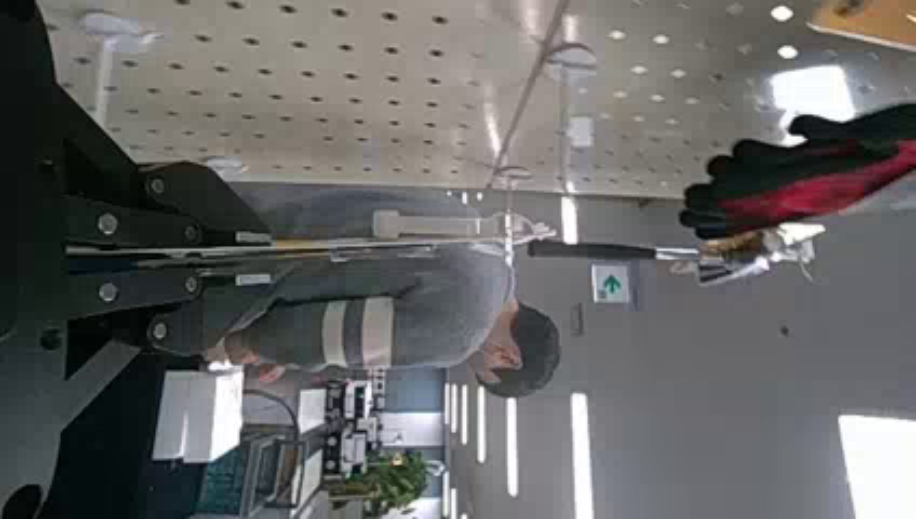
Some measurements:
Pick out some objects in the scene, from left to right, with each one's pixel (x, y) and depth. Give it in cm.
1. white plastic tool: [115, 33], 28.0 cm
2. white box: [199, 414], 112.1 cm
3. white pegboard: [346, 91], 34.2 cm
4. green potted plant: [389, 483], 664.7 cm
5. black and red glove: [761, 184], 27.7 cm

